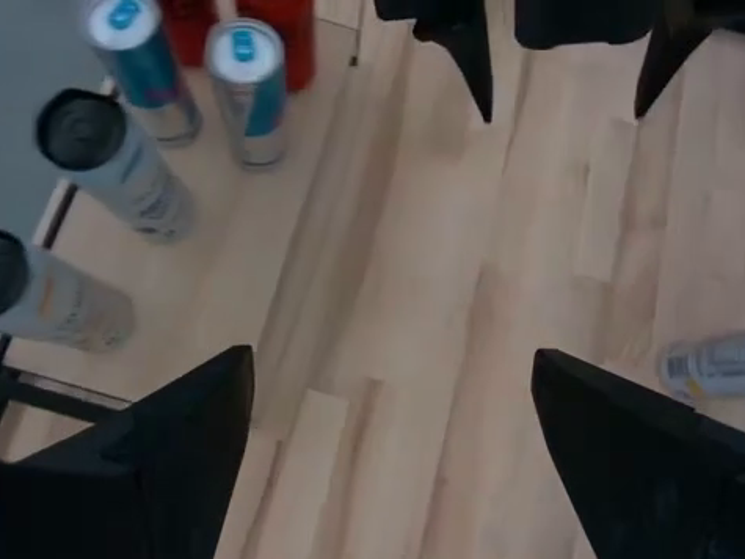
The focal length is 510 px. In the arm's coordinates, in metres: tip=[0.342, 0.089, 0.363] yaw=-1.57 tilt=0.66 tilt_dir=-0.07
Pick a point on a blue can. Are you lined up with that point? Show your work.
Blue can: pixel (123, 22)
Going straight down, the gripper lands at: (350, 431)
Gap right in the picture ≈ -0.165 m
Gap up in the picture ≈ 0.261 m
Picture right, in the arm's axes = (cos(yaw), sin(yaw)) = (cos(-1.57), sin(-1.57)) = (0.001, -1.000)
Picture up, in the arm's axes = (-sin(yaw), cos(yaw)) = (1.000, 0.001)
Move = gap right * picture right + gap up * picture up = -0.165 * (0.001, -1.000) + 0.261 * (1.000, 0.001) = (0.261, 0.165) m
Goal = tip + move = (0.342, 0.089) + (0.261, 0.165) = (0.603, 0.254) m
Length of the move = sqrt(0.261^2 + 0.165^2) = 0.309 m
Lined up (within 0.02 m)? 0.309 >= 0.02, so no
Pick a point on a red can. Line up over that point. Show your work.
Red can: pixel (195, 24)
Going straight down, the gripper lands at: (350, 431)
Gap right in the picture ≈ -0.141 m
Gap up in the picture ≈ 0.331 m
Picture right, in the arm's axes = (cos(yaw), sin(yaw)) = (cos(-1.57), sin(-1.57)) = (0.001, -1.000)
Picture up, in the arm's axes = (-sin(yaw), cos(yaw)) = (1.000, 0.001)
Move = gap right * picture right + gap up * picture up = -0.141 * (0.001, -1.000) + 0.331 * (1.000, 0.001) = (0.331, 0.141) m
Goal = tip + move = (0.342, 0.089) + (0.331, 0.141) = (0.673, 0.230) m
Length of the move = sqrt(0.331^2 + 0.141^2) = 0.360 m
Lined up before moving (within 0.02 m)? 0.360 >= 0.02, so no
